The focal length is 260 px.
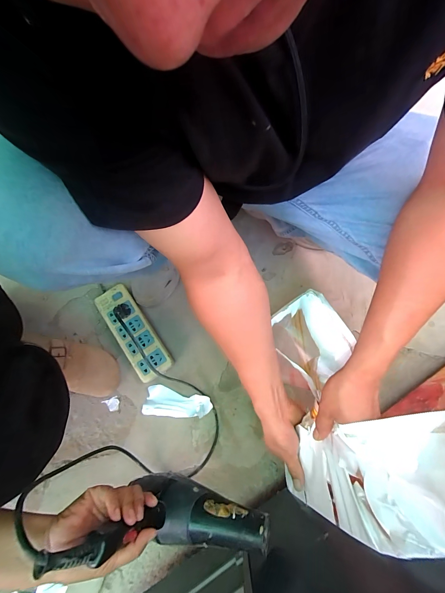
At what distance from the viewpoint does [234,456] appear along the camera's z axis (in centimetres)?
56.7

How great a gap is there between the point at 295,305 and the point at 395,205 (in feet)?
0.762

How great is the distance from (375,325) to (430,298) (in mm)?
65

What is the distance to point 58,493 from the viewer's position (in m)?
0.524

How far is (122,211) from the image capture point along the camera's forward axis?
8.76 inches

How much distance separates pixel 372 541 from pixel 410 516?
2.31 inches

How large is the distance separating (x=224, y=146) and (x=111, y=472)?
636 mm

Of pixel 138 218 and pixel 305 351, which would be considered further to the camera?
pixel 305 351

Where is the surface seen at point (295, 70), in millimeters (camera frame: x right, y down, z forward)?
(50, -153, 178)

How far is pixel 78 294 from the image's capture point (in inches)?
24.72

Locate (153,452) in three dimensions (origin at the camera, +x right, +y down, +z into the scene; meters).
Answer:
(-0.146, 0.331, 0.558)

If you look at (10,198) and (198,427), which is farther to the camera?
(198,427)

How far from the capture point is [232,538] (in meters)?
0.358

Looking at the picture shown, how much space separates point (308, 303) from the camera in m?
0.507

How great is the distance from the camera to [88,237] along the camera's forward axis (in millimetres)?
232

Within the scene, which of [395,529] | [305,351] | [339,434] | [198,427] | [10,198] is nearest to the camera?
[10,198]

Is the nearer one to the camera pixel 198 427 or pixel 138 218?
pixel 138 218

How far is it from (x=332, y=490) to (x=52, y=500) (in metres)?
0.530

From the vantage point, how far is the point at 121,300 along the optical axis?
60.1cm

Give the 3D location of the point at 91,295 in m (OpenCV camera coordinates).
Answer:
(-0.316, -0.001, 0.634)

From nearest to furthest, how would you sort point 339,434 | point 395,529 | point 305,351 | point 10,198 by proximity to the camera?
point 10,198
point 395,529
point 339,434
point 305,351

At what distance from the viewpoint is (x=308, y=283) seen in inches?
26.57

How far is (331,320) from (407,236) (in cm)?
21.5
